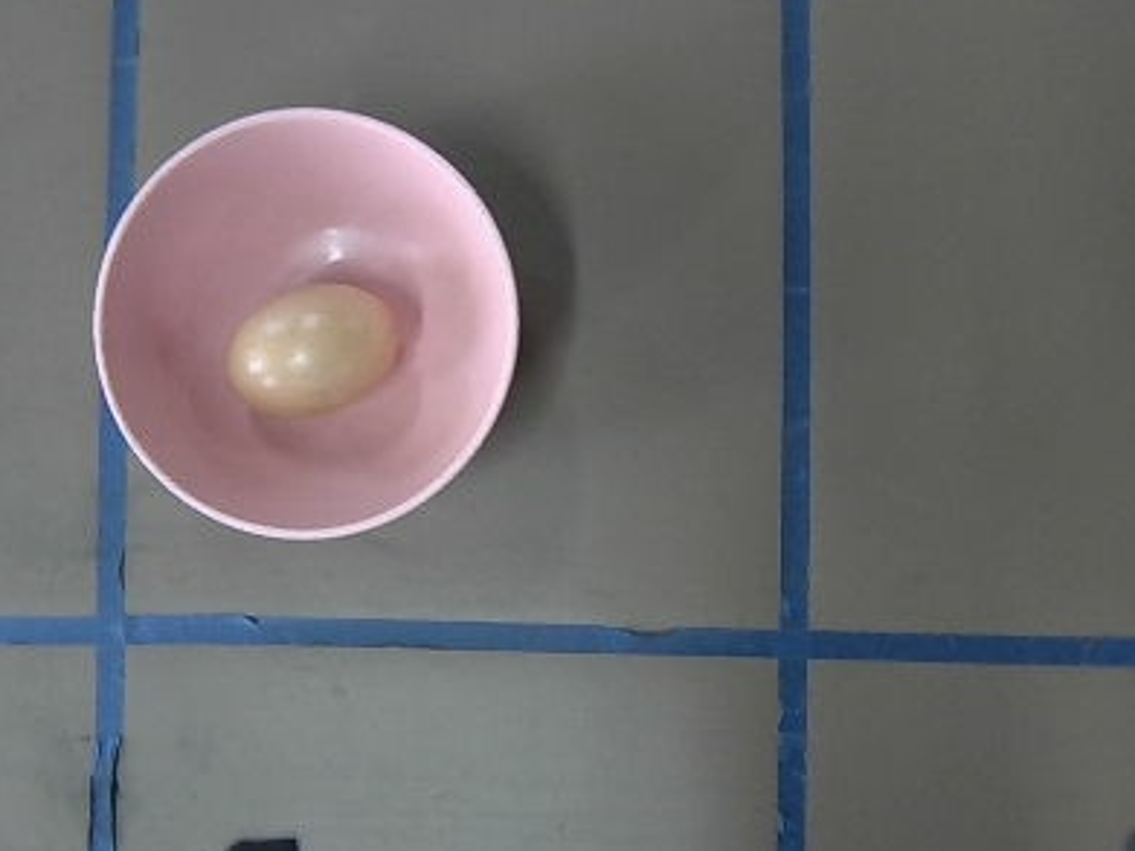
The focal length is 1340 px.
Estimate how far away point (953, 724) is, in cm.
45.8
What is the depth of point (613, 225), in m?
0.472
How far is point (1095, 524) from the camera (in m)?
0.457
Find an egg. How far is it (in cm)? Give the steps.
Position in the image: (317, 344)
Endpoints: (231, 377), (393, 323)
Size in the image = √((393 - 231)² + (377 - 323)²) = 171 px
Physical size ≈ 5.8 cm
Distance = focal length × physical size / size in the image = 1340 × 5.8 / 171 = 45.5 cm
